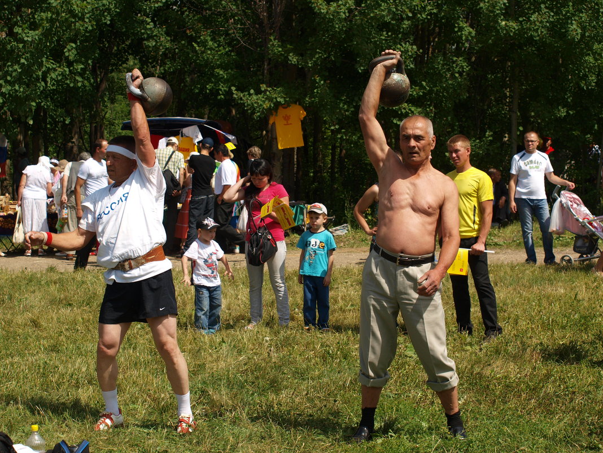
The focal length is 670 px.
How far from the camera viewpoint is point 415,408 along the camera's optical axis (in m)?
5.09

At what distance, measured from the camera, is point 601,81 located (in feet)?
60.2

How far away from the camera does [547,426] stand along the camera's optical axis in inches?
185

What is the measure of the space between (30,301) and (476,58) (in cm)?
1481

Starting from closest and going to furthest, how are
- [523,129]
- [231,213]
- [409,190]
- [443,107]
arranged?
[409,190] → [231,213] → [443,107] → [523,129]

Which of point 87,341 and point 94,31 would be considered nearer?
point 87,341

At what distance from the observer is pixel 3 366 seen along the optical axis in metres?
6.14

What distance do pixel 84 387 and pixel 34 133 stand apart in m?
19.4

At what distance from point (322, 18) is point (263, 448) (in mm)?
12189

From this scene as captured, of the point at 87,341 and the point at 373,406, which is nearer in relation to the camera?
the point at 373,406

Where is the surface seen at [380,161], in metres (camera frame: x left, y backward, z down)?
(-0.54, -4.57, -0.44)

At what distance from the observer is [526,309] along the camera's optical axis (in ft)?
26.2

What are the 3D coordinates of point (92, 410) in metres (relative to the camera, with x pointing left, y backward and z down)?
(1.60, -5.15, 1.41)

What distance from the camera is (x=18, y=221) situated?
1361 centimetres

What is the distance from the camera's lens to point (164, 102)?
466 centimetres

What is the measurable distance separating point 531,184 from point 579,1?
25.5ft

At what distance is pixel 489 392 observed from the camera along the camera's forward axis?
5391 millimetres

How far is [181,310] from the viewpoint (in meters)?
8.36

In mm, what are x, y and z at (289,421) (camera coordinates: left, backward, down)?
(89, -4910, 1418)

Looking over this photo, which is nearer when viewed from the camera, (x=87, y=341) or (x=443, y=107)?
(x=87, y=341)

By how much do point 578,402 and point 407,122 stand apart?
8.38 feet

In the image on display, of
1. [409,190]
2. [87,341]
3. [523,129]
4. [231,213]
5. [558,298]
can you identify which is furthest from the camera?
[523,129]

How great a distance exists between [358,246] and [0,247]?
25.7 ft
